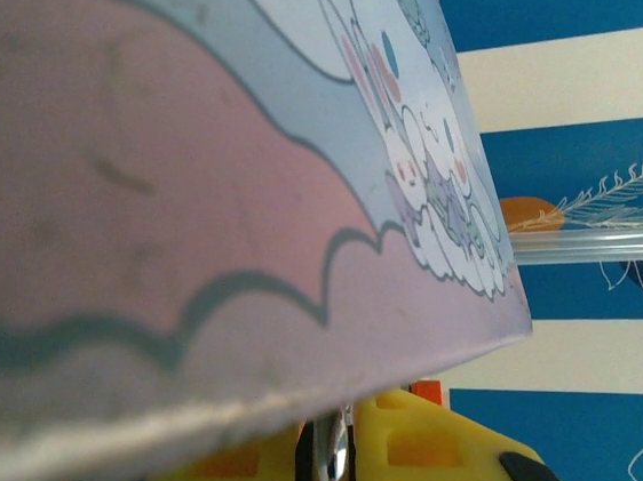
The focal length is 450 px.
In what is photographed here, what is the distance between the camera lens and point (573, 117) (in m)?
0.525

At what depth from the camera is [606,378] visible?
0.663m

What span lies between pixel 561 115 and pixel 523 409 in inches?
16.74

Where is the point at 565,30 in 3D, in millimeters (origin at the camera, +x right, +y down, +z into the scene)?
(235, -202, 429)

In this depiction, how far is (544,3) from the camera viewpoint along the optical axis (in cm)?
40.7

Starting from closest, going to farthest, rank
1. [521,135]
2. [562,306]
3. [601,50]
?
[601,50] < [521,135] < [562,306]

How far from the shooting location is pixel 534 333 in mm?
716

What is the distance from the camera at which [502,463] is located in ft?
0.201

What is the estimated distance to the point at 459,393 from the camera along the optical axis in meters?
0.700

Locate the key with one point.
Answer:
[336, 465]

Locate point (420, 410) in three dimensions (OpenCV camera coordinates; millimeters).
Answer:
(17, 29, 77)

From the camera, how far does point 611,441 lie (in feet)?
2.056

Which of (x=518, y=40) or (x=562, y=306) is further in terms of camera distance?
(x=562, y=306)

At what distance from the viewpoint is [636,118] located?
520 millimetres

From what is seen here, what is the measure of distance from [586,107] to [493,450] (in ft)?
1.830

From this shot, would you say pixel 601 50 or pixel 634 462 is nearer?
pixel 601 50

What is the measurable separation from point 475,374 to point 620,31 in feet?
1.640

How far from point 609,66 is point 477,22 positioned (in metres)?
0.155
